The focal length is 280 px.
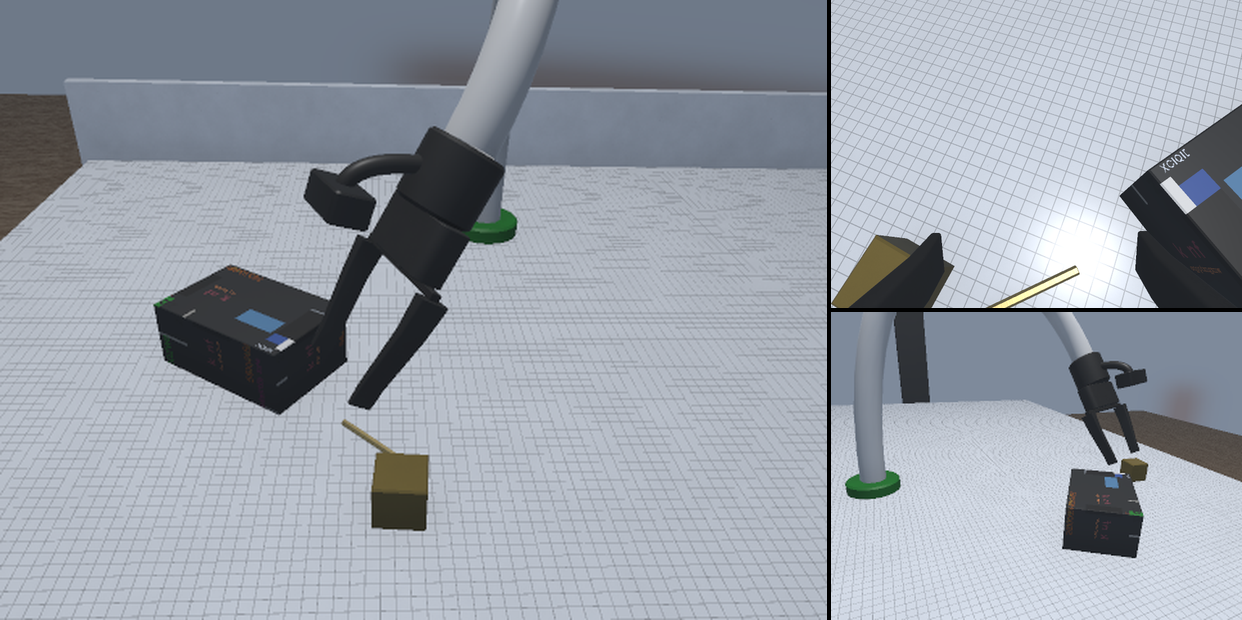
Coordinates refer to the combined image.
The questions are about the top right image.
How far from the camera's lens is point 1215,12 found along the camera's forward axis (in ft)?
0.82

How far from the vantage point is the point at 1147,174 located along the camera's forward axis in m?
0.14

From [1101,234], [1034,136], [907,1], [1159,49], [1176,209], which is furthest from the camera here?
[907,1]

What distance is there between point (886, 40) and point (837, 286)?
20.5 centimetres

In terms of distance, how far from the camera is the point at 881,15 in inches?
10.61

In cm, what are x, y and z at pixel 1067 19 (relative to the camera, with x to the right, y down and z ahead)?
(2.8, -12.2, 25.6)

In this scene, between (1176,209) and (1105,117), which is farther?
(1105,117)

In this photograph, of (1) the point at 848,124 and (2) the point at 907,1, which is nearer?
(1) the point at 848,124

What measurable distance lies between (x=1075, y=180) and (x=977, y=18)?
177 millimetres

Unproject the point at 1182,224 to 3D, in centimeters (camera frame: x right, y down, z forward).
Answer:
(7.2, 3.5, 14.0)

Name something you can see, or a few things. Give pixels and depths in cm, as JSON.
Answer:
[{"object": "cube", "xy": [879, 267], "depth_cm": 15.3}]

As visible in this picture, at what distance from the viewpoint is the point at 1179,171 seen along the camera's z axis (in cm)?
13.7

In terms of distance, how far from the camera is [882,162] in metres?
0.22

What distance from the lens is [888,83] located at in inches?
9.55

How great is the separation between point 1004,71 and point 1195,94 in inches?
6.14

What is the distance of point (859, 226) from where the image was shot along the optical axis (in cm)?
20.1

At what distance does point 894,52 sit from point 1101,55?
184 millimetres

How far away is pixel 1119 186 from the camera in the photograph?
0.662 feet
